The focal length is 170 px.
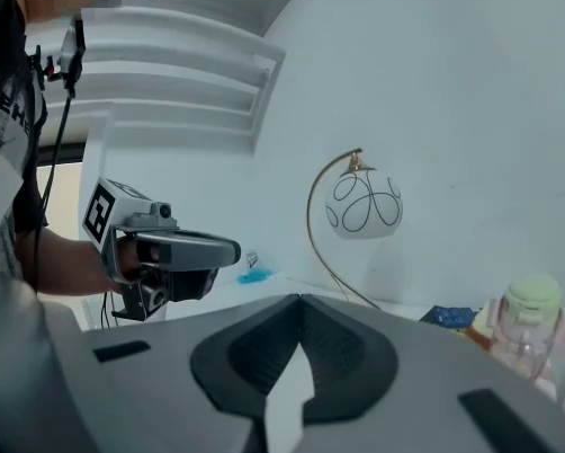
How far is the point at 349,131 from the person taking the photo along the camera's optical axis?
484 millimetres

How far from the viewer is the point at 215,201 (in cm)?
93.9

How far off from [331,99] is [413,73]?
302mm

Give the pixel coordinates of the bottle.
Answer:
[530,325]

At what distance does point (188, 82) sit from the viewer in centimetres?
77.7

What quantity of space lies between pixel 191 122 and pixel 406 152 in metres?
1.116

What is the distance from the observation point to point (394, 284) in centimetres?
42.2

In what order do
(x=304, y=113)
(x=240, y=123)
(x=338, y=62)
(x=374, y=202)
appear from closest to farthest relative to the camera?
(x=374, y=202), (x=338, y=62), (x=304, y=113), (x=240, y=123)

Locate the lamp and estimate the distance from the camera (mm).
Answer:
(362, 205), 227 mm

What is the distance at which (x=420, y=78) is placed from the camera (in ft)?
0.862

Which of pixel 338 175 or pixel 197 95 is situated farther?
pixel 197 95

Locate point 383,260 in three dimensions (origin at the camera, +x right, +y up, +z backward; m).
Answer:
(0.295, -0.106, -0.448)

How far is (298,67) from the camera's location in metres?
0.617

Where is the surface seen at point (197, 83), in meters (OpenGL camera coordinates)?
(-0.551, 0.870, -0.805)

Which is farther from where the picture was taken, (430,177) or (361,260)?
(361,260)

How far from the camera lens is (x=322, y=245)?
0.647m

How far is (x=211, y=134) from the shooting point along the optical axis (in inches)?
36.93

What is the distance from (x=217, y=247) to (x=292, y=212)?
63.9 cm

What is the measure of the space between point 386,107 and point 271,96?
0.709 m
